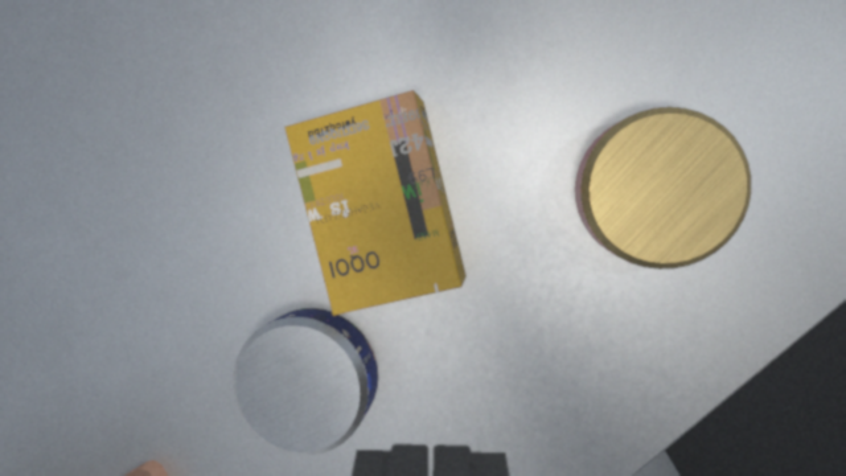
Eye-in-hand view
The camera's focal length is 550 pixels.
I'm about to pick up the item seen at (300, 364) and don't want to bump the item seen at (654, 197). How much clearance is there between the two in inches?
approximately 5.9 inches
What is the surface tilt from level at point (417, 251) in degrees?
approximately 0°
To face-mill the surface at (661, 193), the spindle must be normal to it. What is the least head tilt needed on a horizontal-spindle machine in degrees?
approximately 90°
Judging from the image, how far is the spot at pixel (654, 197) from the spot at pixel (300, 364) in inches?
approximately 8.6 inches
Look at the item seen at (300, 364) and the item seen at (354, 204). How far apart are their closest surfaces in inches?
approximately 0.4 inches
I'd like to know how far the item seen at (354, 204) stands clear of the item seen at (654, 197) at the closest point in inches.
approximately 2.9 inches
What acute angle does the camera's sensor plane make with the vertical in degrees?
approximately 80°
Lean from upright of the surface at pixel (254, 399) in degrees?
approximately 90°
